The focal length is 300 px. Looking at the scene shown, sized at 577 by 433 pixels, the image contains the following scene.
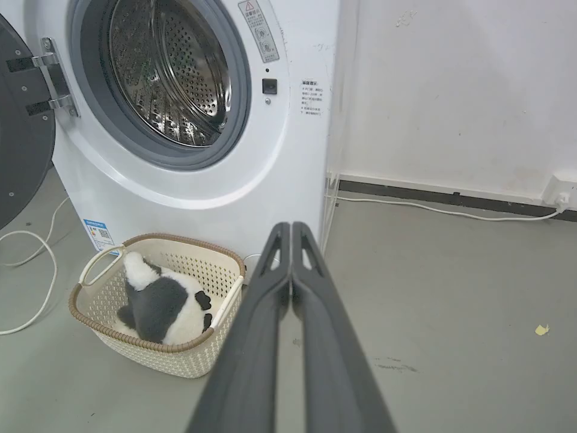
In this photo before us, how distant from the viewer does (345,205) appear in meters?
1.02

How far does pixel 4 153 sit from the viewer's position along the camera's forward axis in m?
0.48

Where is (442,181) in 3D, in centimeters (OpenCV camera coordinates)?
(50.7, -11.5, 97.3)

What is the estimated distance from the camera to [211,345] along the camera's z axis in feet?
1.62

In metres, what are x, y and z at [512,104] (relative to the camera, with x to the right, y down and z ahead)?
(0.619, -0.309, 0.799)

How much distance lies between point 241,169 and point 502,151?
813 millimetres

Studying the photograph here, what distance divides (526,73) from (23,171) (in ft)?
3.83

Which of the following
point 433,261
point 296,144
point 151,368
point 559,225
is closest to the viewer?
point 296,144

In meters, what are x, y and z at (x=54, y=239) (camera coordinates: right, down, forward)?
(-0.717, 0.071, 0.875)

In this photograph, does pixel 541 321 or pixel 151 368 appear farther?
pixel 541 321

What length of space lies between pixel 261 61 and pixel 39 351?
0.72m

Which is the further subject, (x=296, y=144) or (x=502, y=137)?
(x=502, y=137)

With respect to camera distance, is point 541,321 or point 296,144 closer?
point 296,144

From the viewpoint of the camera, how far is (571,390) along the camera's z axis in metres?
0.53

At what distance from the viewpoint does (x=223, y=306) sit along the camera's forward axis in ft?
1.60

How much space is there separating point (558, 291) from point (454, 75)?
2.029 feet

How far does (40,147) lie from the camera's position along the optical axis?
20.52 inches

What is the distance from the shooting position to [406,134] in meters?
0.92

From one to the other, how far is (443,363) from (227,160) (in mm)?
581

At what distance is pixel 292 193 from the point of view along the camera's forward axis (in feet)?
1.68

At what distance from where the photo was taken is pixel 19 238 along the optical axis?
0.88 m

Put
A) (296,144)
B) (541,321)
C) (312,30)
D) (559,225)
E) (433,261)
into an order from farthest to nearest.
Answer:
1. (559,225)
2. (433,261)
3. (541,321)
4. (296,144)
5. (312,30)

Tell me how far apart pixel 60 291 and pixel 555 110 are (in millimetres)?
1386
